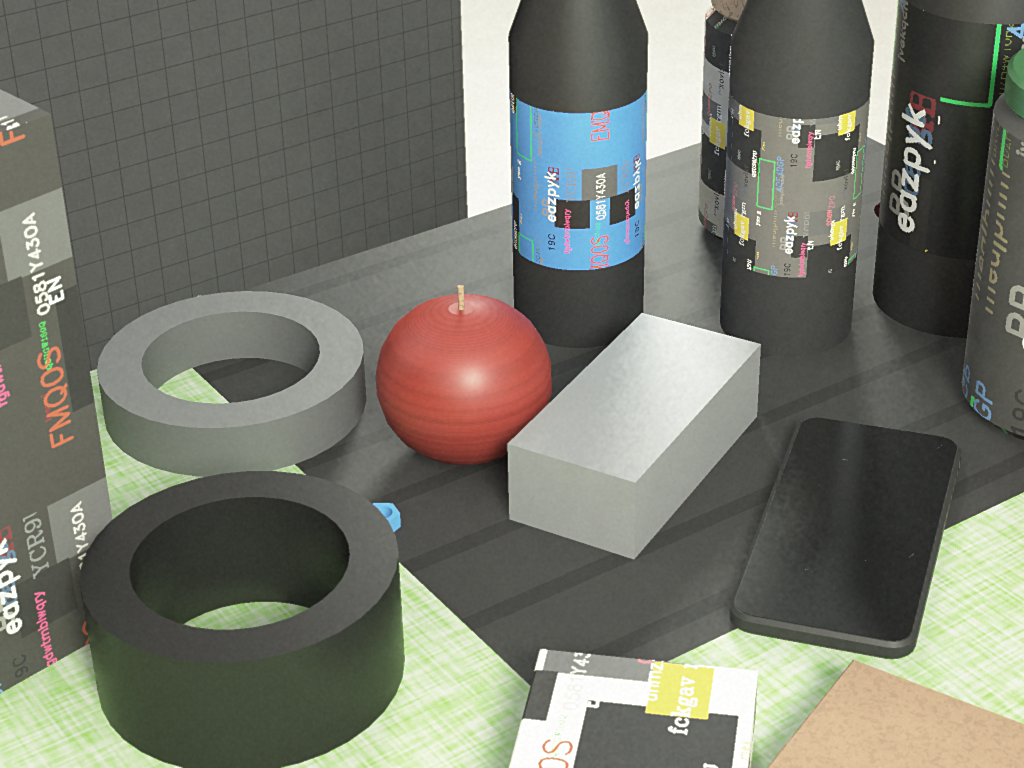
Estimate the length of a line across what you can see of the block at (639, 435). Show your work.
Real size: about 6.6 cm
Edges: (574, 379), (697, 485)
Size in the image = sqrt((697 - 574)^2 + (485 - 379)^2) = 162 px
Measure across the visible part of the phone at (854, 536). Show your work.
Real size: about 6.8 cm
Edges: (763, 514), (936, 556)
Size in the image = sqrt((936 - 763)^2 + (556 - 514)^2) = 178 px
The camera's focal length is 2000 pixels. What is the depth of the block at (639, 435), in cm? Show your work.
Depth = focal length * real size / size in the image = 2000 * 6.6 / 162 = 81.5 cm
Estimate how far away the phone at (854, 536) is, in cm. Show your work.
Depth = focal length * real size / size in the image = 2000 * 6.8 / 178 = 76.4 cm
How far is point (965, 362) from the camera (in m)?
0.85
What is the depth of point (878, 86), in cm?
343.5
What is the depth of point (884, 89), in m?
3.42
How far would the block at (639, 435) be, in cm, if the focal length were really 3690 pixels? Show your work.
Depth = focal length * real size / size in the image = 3690 * 6.6 / 162 = 150.3 cm
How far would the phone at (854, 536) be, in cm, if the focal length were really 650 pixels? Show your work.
Depth = focal length * real size / size in the image = 650 * 6.8 / 178 = 24.8 cm
